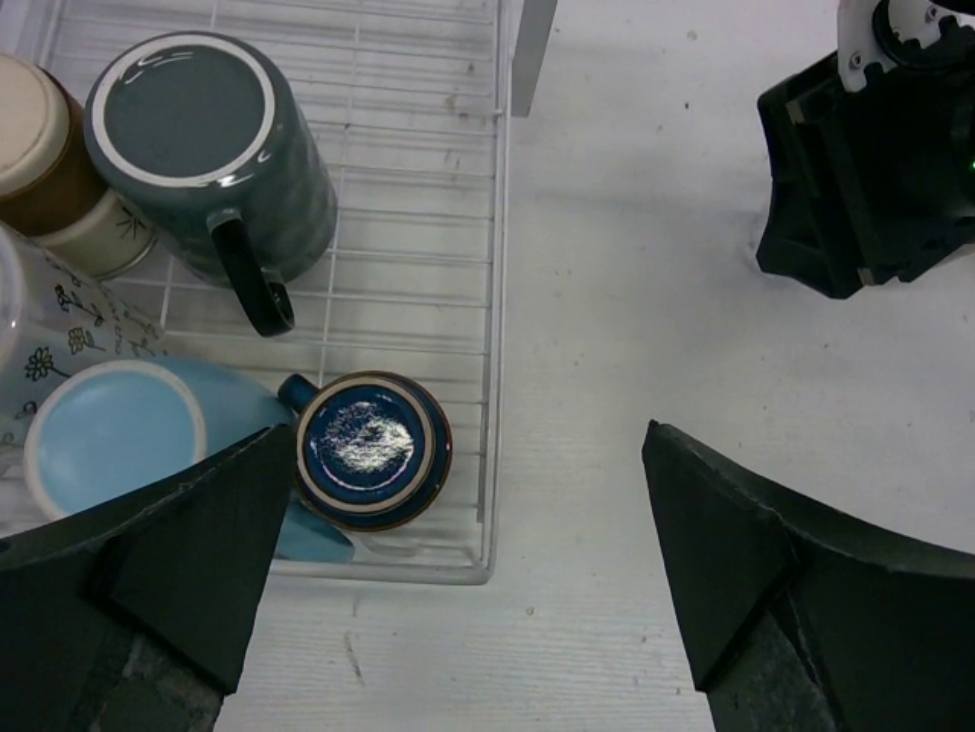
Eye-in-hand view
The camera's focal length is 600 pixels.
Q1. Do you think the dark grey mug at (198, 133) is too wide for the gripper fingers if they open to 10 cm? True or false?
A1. False

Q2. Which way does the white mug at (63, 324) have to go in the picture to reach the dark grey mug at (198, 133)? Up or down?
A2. Up

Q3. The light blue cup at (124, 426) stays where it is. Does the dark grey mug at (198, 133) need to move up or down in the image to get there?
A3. Down

